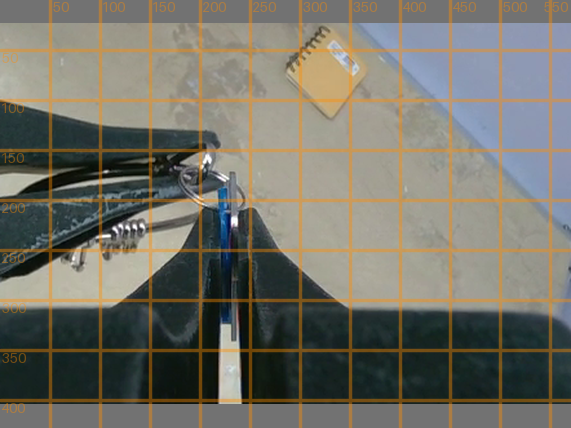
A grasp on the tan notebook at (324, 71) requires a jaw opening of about 8.6 cm.
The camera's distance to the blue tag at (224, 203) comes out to 13.2 cm.
